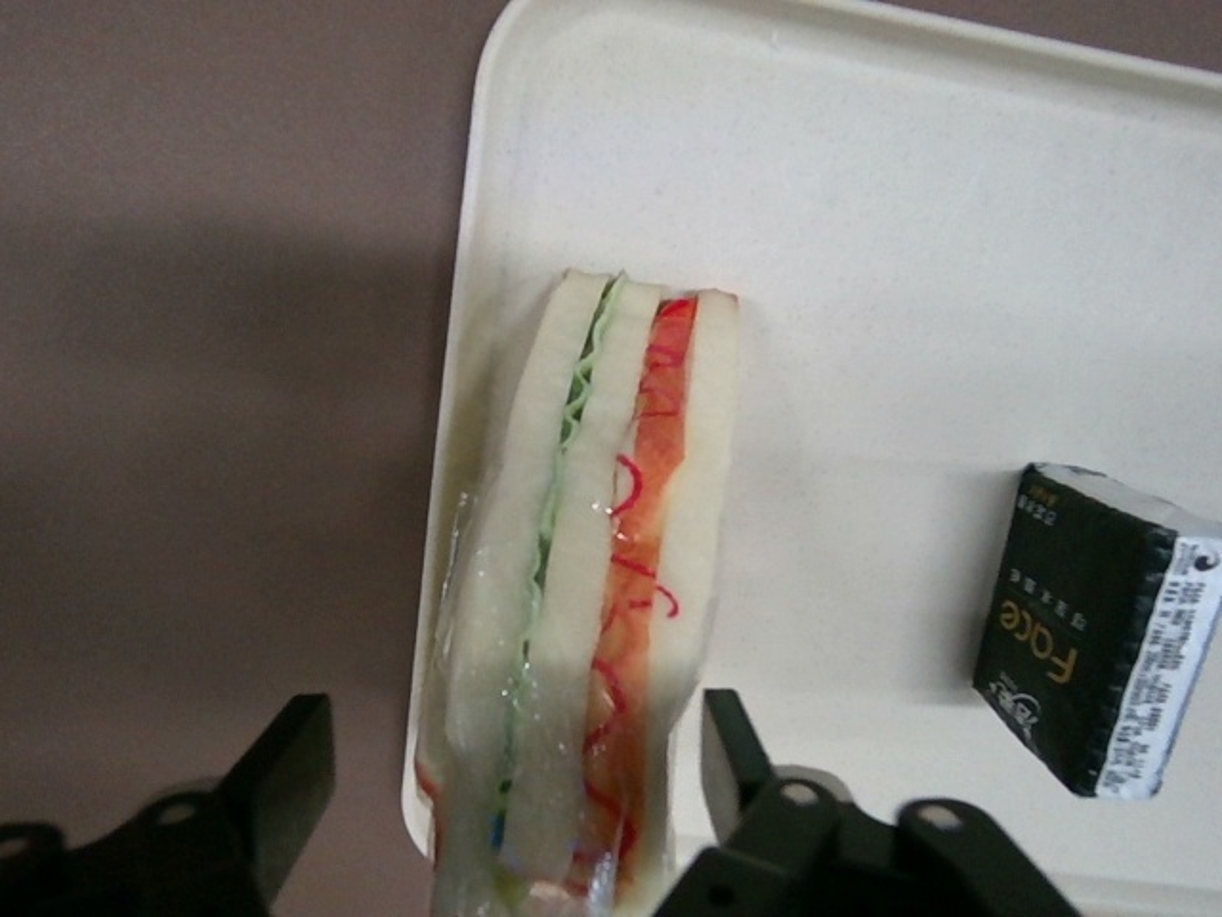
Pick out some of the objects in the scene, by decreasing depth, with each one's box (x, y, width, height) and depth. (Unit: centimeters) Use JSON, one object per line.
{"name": "white tray", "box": [416, 0, 806, 915], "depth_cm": 20.0}
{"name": "small black box", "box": [974, 464, 248, 335], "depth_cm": 17.8}
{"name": "wrapped sandwich", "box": [416, 271, 321, 646], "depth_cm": 13.1}

